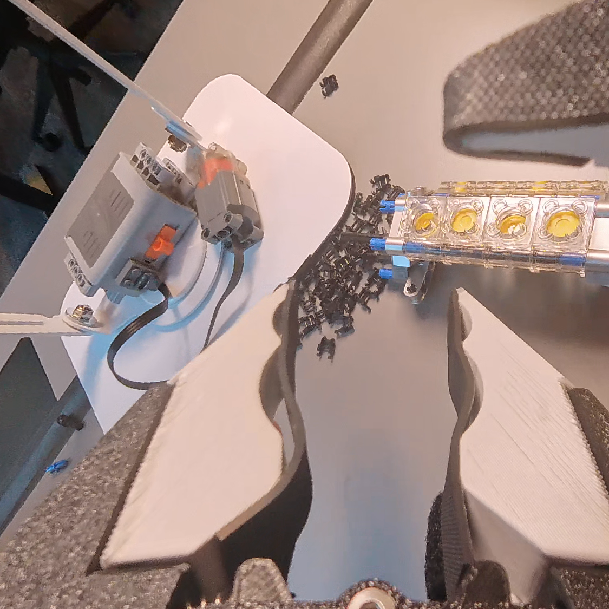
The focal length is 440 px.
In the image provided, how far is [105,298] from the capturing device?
1.068ft

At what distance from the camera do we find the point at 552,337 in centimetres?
15.5

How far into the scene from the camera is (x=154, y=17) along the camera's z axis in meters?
1.874

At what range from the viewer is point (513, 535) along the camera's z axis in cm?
5.8

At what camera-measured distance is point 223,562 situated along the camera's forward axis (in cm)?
6.3

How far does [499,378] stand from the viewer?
8.9cm

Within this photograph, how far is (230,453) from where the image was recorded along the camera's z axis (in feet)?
0.261

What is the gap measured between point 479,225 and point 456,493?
104mm

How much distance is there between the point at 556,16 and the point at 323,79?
0.816 ft

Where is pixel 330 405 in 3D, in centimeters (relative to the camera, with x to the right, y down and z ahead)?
(1.5, 5.0, 21.0)

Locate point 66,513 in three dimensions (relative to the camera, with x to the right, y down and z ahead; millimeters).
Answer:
(-35, 33, 73)

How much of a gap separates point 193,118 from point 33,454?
0.879 feet

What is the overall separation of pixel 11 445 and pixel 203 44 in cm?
33.4

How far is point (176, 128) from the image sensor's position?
286 millimetres

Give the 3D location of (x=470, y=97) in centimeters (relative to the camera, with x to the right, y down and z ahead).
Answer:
(1.5, -1.8, 3.7)

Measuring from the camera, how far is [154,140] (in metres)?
0.358
